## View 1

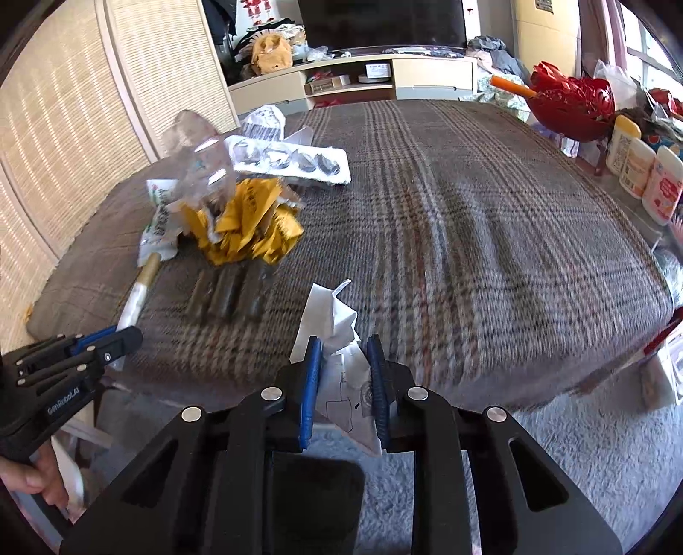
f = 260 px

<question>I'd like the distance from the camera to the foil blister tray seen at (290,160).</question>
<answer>19.1 cm</answer>
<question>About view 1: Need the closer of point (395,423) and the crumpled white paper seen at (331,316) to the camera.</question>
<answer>point (395,423)</answer>
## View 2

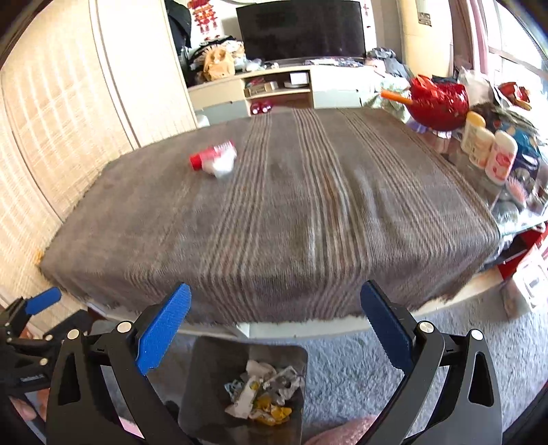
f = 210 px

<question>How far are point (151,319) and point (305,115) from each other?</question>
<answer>57.6 cm</answer>
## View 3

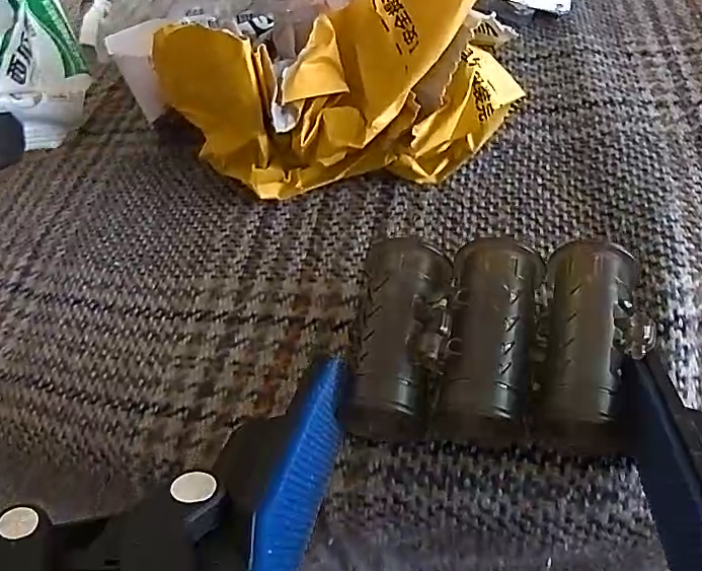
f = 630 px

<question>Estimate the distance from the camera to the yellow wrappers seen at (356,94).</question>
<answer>14.7 cm</answer>
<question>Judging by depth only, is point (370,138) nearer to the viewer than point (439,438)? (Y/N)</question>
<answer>N</answer>
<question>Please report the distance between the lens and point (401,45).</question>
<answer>13.6 cm</answer>
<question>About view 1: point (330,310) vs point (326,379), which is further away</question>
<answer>point (330,310)</answer>
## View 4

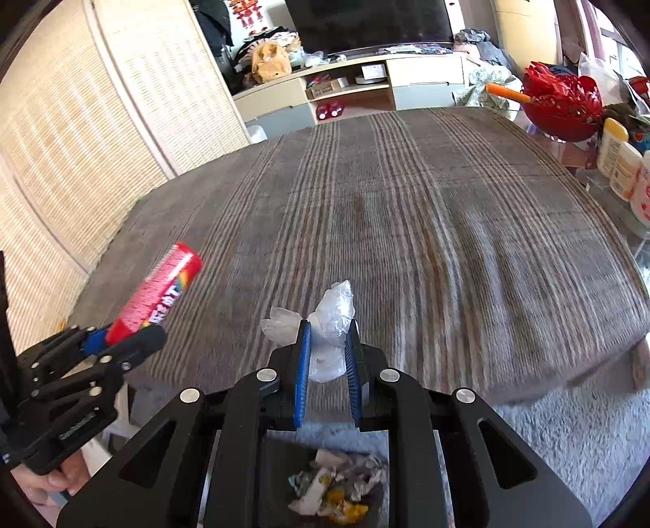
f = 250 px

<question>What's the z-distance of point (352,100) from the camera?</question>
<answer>139.1 cm</answer>
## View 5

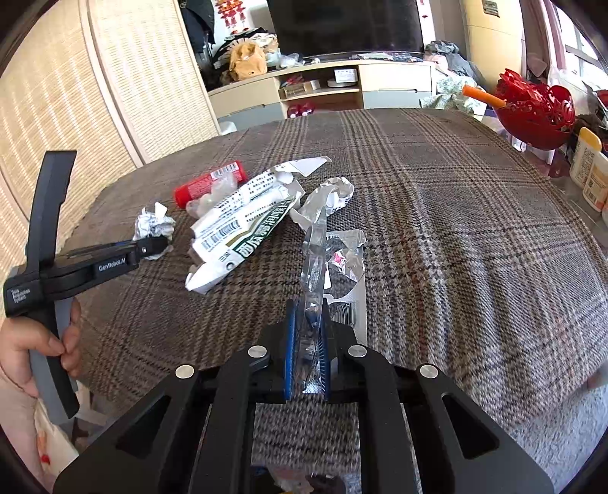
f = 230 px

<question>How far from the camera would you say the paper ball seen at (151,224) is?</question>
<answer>19.7 cm</answer>
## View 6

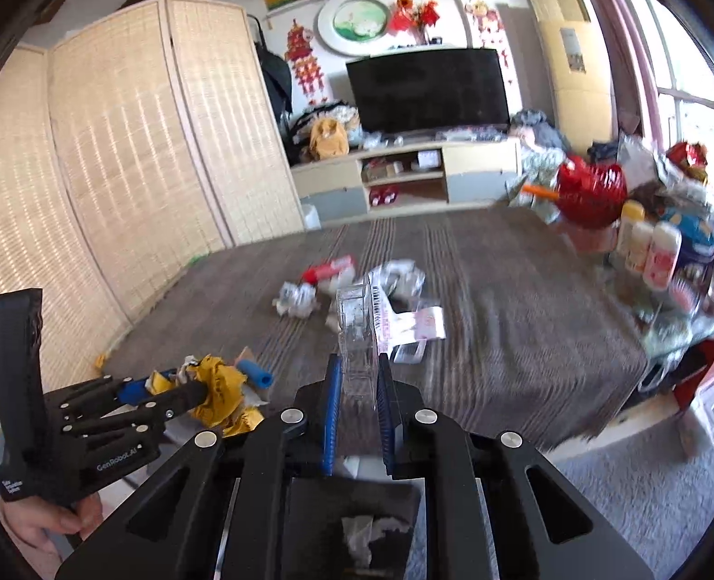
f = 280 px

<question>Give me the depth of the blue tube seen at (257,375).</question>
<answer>17.8 cm</answer>
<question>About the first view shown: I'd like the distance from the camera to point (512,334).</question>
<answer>11.7 cm</answer>
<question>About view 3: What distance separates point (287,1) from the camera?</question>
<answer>14.3 cm</answer>
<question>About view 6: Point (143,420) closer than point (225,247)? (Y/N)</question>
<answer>Y</answer>
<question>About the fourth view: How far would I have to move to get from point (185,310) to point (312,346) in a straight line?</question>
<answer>19.0 cm</answer>
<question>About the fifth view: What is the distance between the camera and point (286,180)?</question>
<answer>18.3 cm</answer>
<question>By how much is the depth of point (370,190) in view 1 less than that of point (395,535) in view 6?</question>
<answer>14.9 cm</answer>
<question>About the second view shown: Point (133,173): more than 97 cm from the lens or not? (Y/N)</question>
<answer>N</answer>
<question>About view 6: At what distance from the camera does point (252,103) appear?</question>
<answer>94.8 cm</answer>
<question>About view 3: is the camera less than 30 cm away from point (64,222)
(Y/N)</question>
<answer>Y</answer>
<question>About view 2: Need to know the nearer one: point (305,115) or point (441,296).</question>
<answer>point (441,296)</answer>
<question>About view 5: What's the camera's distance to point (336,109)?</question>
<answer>136.9 cm</answer>
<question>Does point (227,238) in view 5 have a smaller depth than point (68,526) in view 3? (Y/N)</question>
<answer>N</answer>
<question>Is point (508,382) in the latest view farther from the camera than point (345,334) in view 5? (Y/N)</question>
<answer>Y</answer>
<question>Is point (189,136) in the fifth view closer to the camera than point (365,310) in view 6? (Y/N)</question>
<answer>N</answer>
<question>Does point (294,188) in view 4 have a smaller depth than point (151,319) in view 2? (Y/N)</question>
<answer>N</answer>
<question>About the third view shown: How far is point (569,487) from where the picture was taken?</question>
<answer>11.0 cm</answer>
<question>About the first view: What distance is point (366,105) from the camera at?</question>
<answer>43.3 cm</answer>
